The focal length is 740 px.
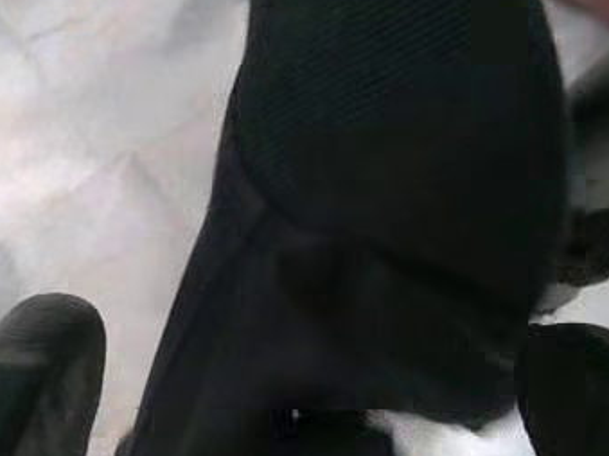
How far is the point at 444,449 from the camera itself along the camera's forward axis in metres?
0.759

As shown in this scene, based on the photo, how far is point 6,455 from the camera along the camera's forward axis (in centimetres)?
6.1

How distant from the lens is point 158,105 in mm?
869

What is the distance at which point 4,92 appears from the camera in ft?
2.782

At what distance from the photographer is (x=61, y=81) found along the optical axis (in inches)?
33.91

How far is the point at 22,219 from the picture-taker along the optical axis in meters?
0.805

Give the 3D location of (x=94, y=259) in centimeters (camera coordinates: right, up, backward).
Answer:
(-23.8, -3.6, -80.3)

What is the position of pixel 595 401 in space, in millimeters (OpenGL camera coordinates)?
(33, -20, -84)

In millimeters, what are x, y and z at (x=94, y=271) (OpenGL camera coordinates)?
(-237, -50, -798)

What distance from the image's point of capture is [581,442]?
8.7 centimetres

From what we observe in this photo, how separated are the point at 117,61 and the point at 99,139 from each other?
10.3 centimetres

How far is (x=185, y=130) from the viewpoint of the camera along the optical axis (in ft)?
2.837

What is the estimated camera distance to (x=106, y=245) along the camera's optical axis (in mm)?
809
